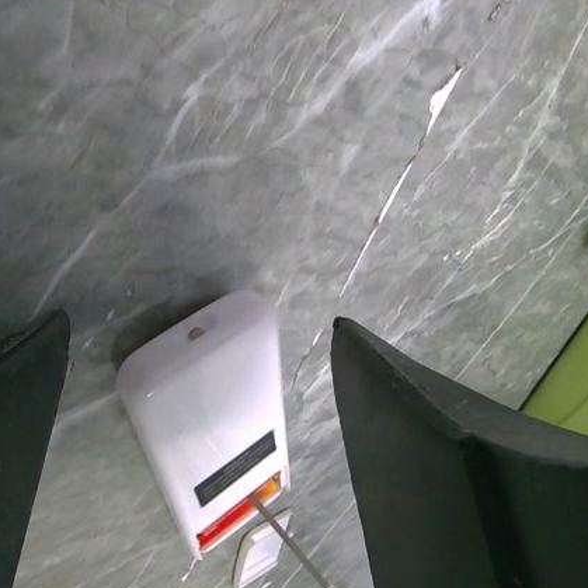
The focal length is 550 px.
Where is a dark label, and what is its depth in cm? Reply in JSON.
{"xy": [236, 469], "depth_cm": 20.9}
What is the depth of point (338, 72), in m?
0.170
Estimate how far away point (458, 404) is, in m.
0.087
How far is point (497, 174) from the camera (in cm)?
26.1
